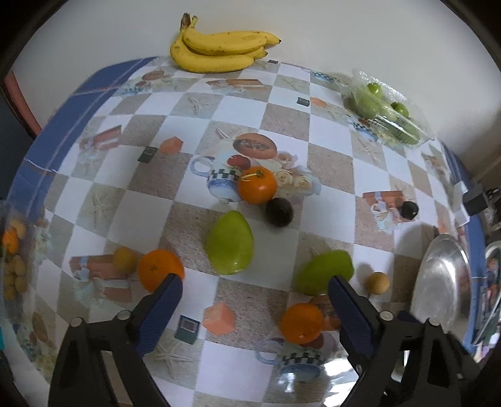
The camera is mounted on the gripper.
Question: Imagine wiping the image blank with a sideways stroke beginning at the left border. Does the orange at [155, 265] vanish ahead of the centre point?
Answer: Yes.

Question: If someone blew on the orange at [155, 265] from the side facing the middle of the photo, which way would it drift in the image, right or left?
Answer: Left.

